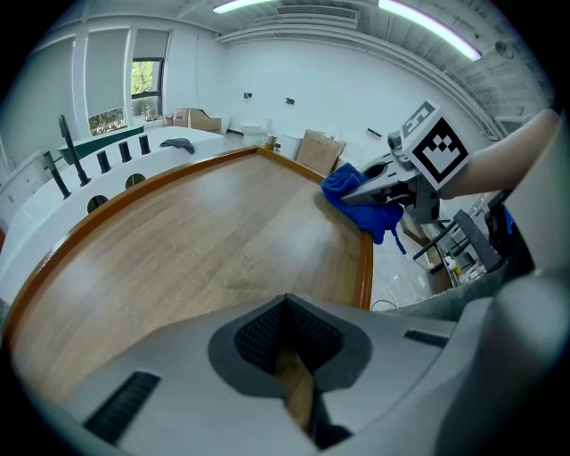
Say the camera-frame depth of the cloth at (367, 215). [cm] 20.2 cm
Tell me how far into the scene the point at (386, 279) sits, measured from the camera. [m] 1.153 m
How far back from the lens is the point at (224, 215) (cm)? 15.4 cm
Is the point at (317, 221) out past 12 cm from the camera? yep
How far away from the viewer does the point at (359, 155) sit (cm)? 213.5 cm
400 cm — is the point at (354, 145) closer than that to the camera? yep
